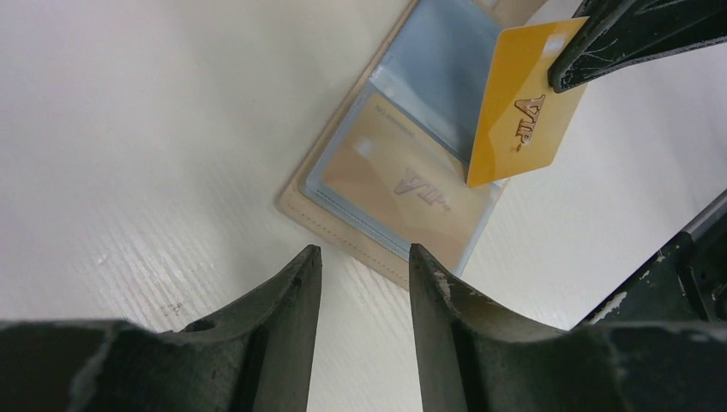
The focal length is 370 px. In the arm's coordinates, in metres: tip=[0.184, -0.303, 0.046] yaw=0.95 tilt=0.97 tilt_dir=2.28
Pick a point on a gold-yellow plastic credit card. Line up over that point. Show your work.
Gold-yellow plastic credit card: at (525, 115)
Going straight down, the gripper lands at: (343, 248)
Error right in the image ~ 0.079 m
Error up in the image ~ 0.063 m
Image right, in the arm's axes = (cos(yaw), sin(yaw)) = (cos(0.95), sin(0.95)) = (0.582, 0.813)
Image up, in the arm's axes = (-sin(yaw), cos(yaw)) = (-0.813, 0.582)
Move = error right * image right + error up * image up = 0.079 * (0.582, 0.813) + 0.063 * (-0.813, 0.582) = (-0.005, 0.101) m
Target = tip + move = (0.184, -0.303) + (-0.005, 0.101) = (0.179, -0.202) m
Length of the move = sqrt((-0.005)**2 + 0.101**2) = 0.101 m
Lined up before moving (within 0.02 m)? 0.101 >= 0.02, so no
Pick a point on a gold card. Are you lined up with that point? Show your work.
Gold card: at (392, 172)
Going straight down, the gripper lands at: (343, 248)
Error right in the image ~ 0.023 m
Error up in the image ~ 0.038 m
Image right, in the arm's axes = (cos(yaw), sin(yaw)) = (cos(0.95), sin(0.95)) = (0.582, 0.813)
Image up, in the arm's axes = (-sin(yaw), cos(yaw)) = (-0.813, 0.582)
Move = error right * image right + error up * image up = 0.023 * (0.582, 0.813) + 0.038 * (-0.813, 0.582) = (-0.018, 0.041) m
Target = tip + move = (0.184, -0.303) + (-0.018, 0.041) = (0.166, -0.262) m
Length of the move = sqrt((-0.018)**2 + 0.041**2) = 0.045 m
Lined up (within 0.02 m)? 0.045 >= 0.02, so no
